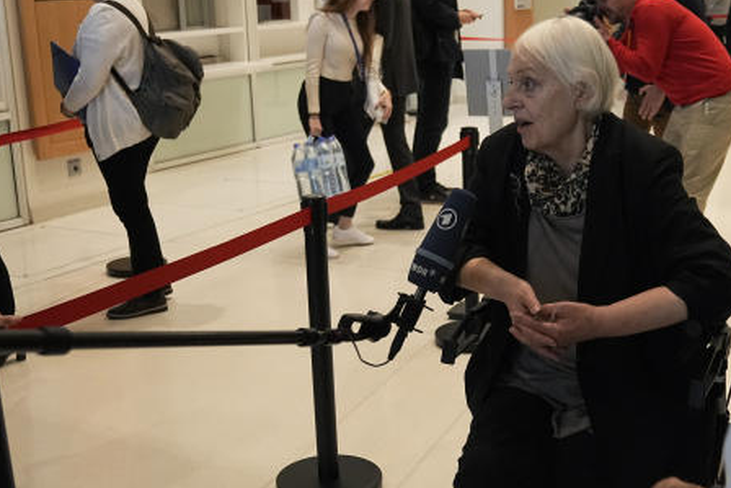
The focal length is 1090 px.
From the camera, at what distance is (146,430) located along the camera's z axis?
13.8ft

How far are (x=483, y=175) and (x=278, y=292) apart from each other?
3.40 m

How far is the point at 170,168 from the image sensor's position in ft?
30.4

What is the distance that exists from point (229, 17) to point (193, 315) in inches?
204

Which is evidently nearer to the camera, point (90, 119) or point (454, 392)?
point (454, 392)

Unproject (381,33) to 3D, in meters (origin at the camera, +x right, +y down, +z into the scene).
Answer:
(0.10, -1.29, 6.77)

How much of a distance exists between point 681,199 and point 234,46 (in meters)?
8.16

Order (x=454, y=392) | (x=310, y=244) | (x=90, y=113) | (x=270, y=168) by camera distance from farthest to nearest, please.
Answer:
1. (x=270, y=168)
2. (x=90, y=113)
3. (x=454, y=392)
4. (x=310, y=244)

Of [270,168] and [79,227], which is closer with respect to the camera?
[79,227]

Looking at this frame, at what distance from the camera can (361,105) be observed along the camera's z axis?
255 inches

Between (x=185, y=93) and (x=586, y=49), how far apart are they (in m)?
3.24

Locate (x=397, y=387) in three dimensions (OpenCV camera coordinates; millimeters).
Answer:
(134, 594, 4490)

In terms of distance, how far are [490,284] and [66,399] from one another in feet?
8.77

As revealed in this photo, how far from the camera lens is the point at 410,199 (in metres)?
7.12

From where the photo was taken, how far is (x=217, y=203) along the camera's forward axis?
8.09m

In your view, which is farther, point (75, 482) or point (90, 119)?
point (90, 119)

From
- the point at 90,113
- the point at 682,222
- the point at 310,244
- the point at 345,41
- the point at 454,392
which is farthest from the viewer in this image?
the point at 345,41

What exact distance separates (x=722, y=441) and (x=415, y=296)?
2.47ft

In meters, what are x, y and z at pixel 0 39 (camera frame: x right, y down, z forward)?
(-2.28, -1.29, 7.29)

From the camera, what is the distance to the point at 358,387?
4.51 metres

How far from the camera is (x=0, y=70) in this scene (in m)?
7.33

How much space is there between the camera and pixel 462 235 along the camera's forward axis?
2424mm

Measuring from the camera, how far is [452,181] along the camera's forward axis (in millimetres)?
8534
